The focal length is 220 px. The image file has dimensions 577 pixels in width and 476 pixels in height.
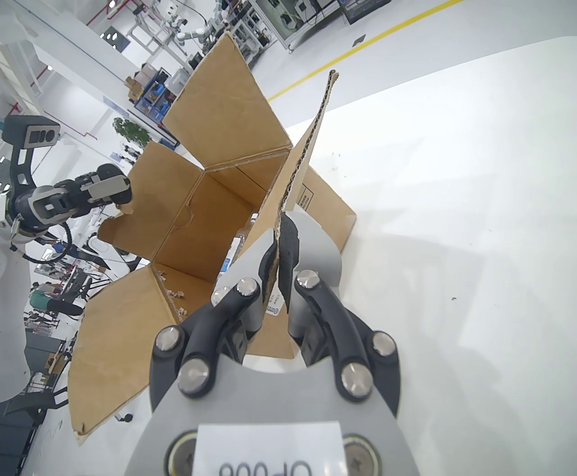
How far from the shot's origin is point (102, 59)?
4494 millimetres

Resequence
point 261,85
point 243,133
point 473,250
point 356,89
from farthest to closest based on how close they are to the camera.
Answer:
point 261,85 > point 356,89 > point 243,133 > point 473,250

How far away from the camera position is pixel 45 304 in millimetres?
3526

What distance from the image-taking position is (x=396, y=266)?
264 millimetres

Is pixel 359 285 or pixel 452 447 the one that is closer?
pixel 452 447

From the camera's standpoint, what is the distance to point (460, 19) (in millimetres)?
1167

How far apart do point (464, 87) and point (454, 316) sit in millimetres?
337

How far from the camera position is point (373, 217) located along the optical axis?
31.7 centimetres

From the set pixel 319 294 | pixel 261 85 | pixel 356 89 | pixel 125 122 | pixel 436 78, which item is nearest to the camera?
pixel 319 294

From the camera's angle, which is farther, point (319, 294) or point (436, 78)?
point (436, 78)

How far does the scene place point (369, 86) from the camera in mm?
1487

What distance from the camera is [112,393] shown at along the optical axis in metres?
0.183

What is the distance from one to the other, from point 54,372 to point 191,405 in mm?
5811

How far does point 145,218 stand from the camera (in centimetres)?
39.4

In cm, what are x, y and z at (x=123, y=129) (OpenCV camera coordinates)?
(-419.9, -272.6, 557.7)

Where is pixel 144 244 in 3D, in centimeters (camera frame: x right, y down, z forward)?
(-25.3, 2.3, 39.8)

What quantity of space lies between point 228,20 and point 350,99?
4.642 meters

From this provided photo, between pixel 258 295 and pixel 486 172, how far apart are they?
30.7 centimetres

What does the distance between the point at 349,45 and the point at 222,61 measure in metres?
2.499

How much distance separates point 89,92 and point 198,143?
6828 millimetres

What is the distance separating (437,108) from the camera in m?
0.319

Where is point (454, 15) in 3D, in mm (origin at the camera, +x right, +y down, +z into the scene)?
(1126, -1404, 1212)

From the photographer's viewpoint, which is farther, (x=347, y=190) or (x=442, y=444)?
(x=347, y=190)
